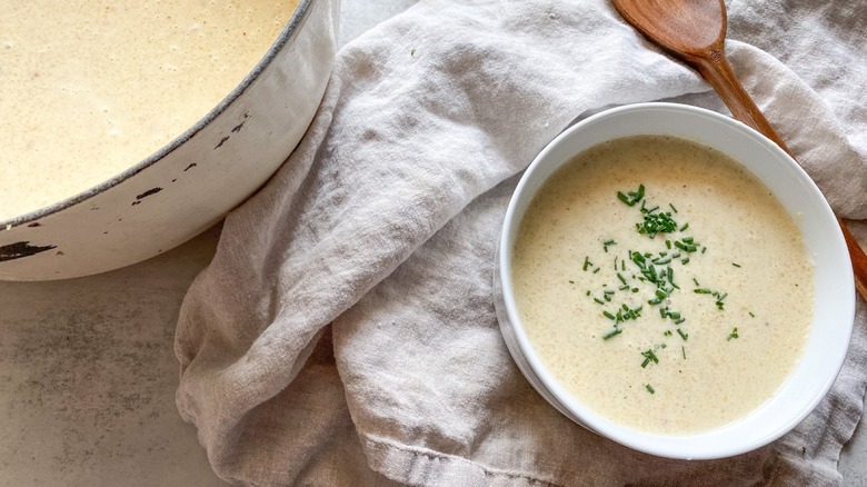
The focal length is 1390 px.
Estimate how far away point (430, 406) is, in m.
0.595
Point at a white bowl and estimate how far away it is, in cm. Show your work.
Location: (791, 200)
Endpoints: (581, 123), (808, 414)
Size in pixels = sqrt((808 - 581)^2 + (414 - 123)^2) = 369 px
Actual size ≈ 15.8 cm
Distance from the camera = focal length * actual size / size in pixels = 1390 * 15.8 / 369 = 59.5 cm
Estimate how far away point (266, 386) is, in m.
0.589
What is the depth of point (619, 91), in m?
0.620
